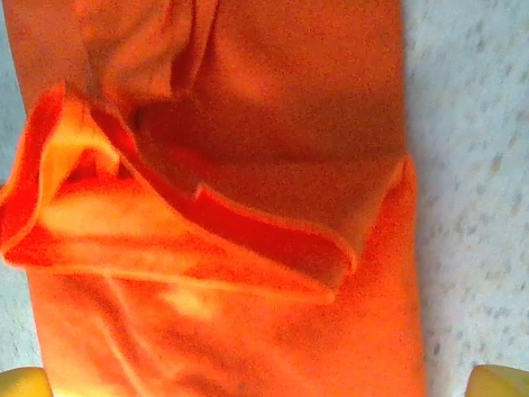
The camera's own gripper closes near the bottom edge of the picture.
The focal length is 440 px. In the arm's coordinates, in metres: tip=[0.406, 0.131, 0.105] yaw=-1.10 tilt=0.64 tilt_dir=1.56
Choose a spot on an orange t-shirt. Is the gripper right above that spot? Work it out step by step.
Orange t-shirt: at (249, 323)
Going straight down, the gripper lands at: (372, 293)
Error right in the picture: about -0.054 m
Error up in the picture: about -0.024 m
Picture right, in the arm's axes = (cos(yaw), sin(yaw)) = (cos(-1.10), sin(-1.10)) = (0.454, -0.891)
Picture up, in the arm's axes = (-sin(yaw), cos(yaw)) = (0.891, 0.454)
Move = error right * picture right + error up * picture up = -0.054 * (0.454, -0.891) + (-0.024) * (0.891, 0.454) = (-0.046, 0.037) m
Goal = tip + move = (0.406, 0.131) + (-0.046, 0.037) = (0.360, 0.168) m
Distance to move = sqrt((-0.046)^2 + 0.037^2) = 0.059 m
Lined up (within 0.02 m)? 0.059 >= 0.02, so no
